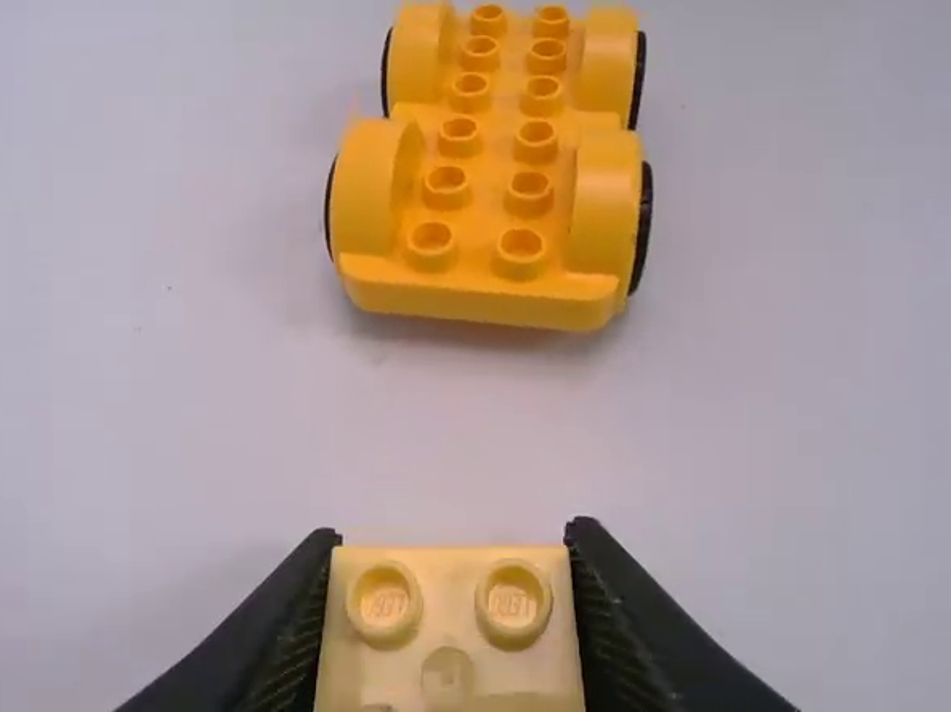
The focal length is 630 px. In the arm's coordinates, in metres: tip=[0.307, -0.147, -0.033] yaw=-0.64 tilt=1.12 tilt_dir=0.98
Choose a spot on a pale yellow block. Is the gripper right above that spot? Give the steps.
Pale yellow block: at (448, 672)
Spot straight below the gripper: (454, 560)
Error right in the image ≈ 0.000 m
Error up in the image ≈ -0.017 m
Image right, in the arm's axes = (cos(yaw), sin(yaw)) = (cos(-0.64), sin(-0.64)) = (0.802, -0.597)
Image up, in the arm's axes = (-sin(yaw), cos(yaw)) = (0.597, 0.802)
Move = error right × image right + error up × image up = 0.000 × (0.802, -0.597) + (-0.017) × (0.597, 0.802) = (-0.010, -0.014) m
New position = tip + move = (0.307, -0.147) + (-0.010, -0.014) = (0.297, -0.161) m
Length of the move = √((-0.010)² + (-0.014)²) = 0.017 m
Lined up (within 0.02 m)? 0.017 < 0.02, so yes
